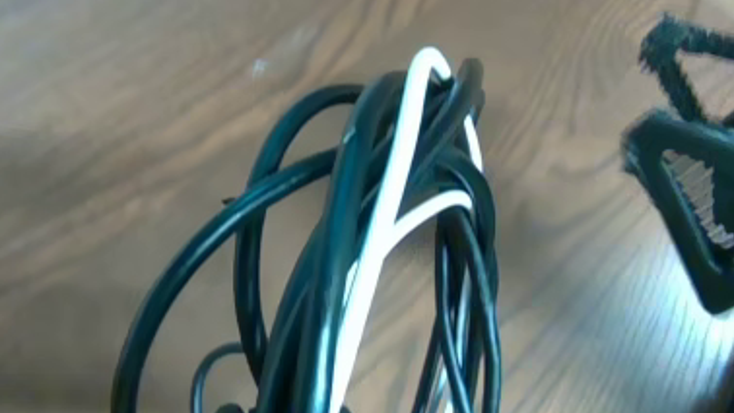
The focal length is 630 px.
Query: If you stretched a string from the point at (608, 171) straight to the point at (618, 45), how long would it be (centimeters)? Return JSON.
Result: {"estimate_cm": 17.8}
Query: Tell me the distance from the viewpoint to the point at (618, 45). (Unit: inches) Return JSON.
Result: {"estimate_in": 27.0}
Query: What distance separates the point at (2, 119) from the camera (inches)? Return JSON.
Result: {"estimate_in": 15.5}
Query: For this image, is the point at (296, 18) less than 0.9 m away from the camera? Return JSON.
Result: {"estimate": true}
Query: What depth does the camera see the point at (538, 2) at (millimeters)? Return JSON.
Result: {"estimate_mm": 676}
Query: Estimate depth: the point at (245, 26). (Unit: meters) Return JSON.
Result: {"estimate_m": 0.516}
